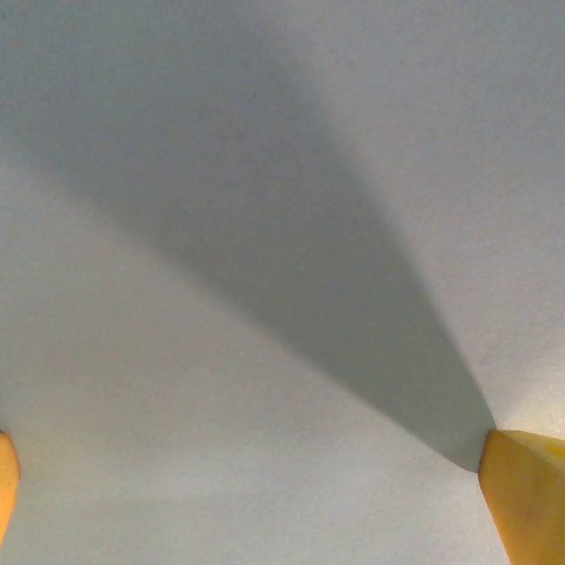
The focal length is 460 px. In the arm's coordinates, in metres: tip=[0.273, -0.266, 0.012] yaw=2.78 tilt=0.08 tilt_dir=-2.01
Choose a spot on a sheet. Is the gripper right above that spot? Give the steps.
Sheet: pixel (234, 236)
Where the gripper would land: (246, 456)
Gap right in the image ~ -0.002 m
Gap up in the image ~ 0.046 m
Image right, in the arm's axes = (cos(yaw), sin(yaw)) = (cos(2.78), sin(2.78)) = (-0.935, 0.354)
Image up, in the arm's axes = (-sin(yaw), cos(yaw)) = (-0.354, -0.935)
Move = gap right * image right + gap up * image up = -0.002 * (-0.935, 0.354) + 0.046 * (-0.354, -0.935) = (-0.014, -0.044) m
Goal = tip + move = (0.273, -0.266) + (-0.014, -0.044) = (0.259, -0.310) m
Length of the move = sqrt((-0.014)**2 + (-0.044)**2) = 0.046 m
Lined up (within 0.02 m)? 0.046 >= 0.02, so no
